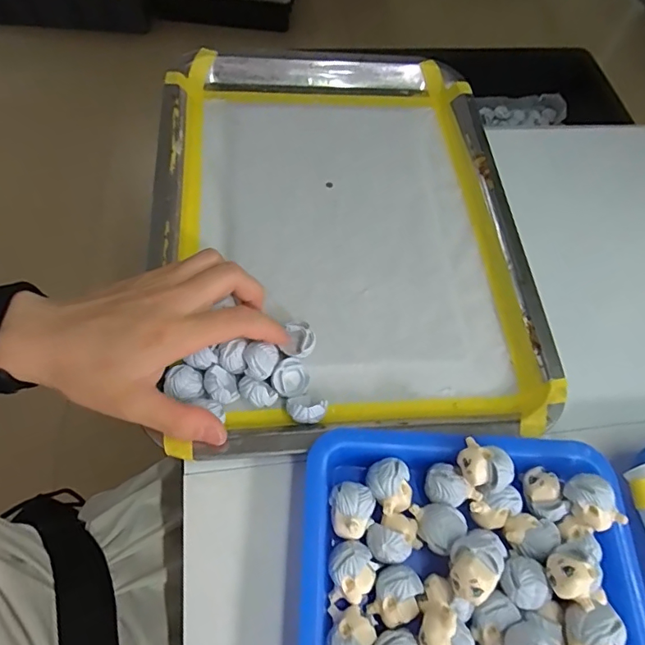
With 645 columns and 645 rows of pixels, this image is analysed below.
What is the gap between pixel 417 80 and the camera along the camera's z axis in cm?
44.3

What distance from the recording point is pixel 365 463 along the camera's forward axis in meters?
0.275

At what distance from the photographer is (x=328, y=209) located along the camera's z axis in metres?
0.368

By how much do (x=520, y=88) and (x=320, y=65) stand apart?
41.6 cm

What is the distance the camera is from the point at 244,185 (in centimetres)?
37.5

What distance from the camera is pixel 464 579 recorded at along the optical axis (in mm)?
227

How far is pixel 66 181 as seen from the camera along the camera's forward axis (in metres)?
1.823

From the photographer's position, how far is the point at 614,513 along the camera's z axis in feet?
0.823

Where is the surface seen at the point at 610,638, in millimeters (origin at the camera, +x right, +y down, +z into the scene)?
(131, 144, 219)

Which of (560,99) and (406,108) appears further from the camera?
(560,99)

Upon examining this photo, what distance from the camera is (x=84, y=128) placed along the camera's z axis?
1735mm

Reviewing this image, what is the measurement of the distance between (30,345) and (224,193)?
18.3 centimetres

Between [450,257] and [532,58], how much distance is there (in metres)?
0.490

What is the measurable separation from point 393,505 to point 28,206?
2.047 m

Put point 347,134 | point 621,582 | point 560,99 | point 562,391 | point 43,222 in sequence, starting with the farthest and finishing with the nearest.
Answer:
point 43,222
point 560,99
point 347,134
point 562,391
point 621,582

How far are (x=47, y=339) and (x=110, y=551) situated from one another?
6.13 inches

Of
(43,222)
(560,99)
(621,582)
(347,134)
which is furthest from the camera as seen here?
(43,222)

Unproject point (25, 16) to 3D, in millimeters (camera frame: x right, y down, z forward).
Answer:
(-918, -944, 1480)

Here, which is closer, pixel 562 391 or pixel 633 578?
pixel 633 578

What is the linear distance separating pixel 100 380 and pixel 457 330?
228 mm

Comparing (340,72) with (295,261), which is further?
(340,72)

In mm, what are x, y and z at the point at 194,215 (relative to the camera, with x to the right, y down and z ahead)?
(-96, -81, 361)

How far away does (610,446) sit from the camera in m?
0.309
